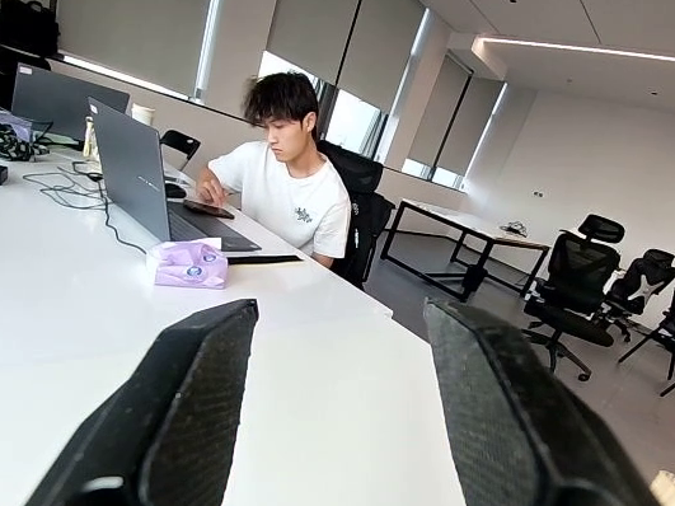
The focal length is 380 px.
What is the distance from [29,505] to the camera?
0.04 metres

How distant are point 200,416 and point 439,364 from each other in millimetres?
54

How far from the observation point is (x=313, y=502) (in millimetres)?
346

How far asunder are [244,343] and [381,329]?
682mm

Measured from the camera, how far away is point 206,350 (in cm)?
6.9

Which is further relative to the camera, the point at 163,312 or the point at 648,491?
the point at 163,312

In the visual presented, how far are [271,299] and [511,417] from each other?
68.2 centimetres

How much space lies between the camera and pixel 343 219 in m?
1.15

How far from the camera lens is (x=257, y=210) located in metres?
1.20

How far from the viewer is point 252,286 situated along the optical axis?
0.74 meters

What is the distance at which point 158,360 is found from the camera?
66 millimetres

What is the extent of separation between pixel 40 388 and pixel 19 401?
0.02m

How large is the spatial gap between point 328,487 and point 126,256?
54.8cm

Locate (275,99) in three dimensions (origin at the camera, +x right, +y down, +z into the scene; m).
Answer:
(-0.164, -0.399, 1.044)

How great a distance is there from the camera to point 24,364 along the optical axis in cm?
39.1

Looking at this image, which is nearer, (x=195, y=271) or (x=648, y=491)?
(x=648, y=491)

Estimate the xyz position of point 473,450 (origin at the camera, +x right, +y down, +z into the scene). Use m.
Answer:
(0.025, 0.037, 0.070)

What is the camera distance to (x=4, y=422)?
12.67 inches

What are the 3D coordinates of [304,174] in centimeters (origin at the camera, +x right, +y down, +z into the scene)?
(-9.8, -22.9, 115.7)

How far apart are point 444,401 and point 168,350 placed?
0.06 m
